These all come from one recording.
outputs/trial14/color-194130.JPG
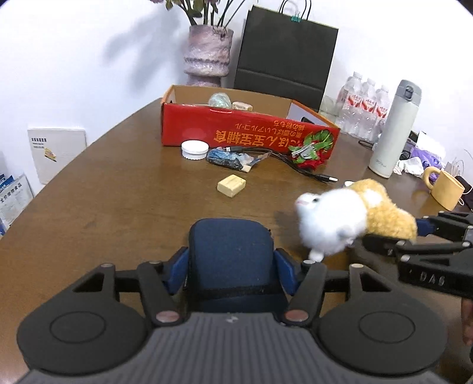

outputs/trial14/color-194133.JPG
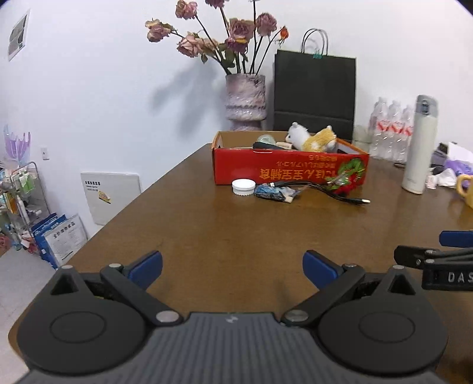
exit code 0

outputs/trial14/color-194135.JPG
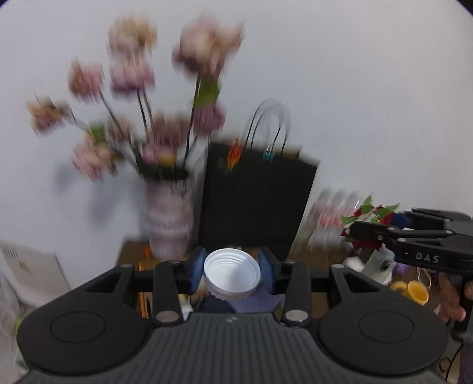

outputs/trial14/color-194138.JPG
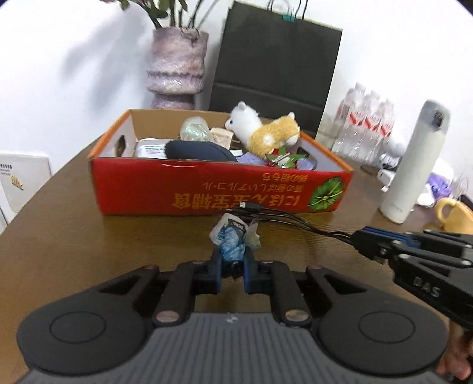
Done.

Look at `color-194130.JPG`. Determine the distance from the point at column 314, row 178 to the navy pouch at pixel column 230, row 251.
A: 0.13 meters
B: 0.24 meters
B
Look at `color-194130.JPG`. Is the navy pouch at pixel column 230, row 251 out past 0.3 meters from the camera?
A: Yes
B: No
B
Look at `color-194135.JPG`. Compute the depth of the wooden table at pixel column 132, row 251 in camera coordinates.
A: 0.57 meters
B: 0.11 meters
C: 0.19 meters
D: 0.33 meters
A
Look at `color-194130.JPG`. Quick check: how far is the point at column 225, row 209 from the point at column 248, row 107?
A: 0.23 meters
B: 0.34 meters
B
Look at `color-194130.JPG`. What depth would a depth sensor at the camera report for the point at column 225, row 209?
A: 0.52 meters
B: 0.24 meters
B
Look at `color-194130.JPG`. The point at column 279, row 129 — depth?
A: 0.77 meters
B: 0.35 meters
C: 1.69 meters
B
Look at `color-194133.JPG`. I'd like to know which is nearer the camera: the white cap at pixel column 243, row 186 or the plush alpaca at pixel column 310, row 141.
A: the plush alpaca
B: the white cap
B
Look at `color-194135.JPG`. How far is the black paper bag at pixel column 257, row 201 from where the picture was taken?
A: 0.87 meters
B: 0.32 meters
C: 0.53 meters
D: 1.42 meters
C
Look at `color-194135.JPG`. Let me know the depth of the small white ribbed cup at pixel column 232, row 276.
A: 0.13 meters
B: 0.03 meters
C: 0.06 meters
A
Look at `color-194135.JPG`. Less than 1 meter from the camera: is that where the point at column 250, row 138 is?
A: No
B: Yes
B
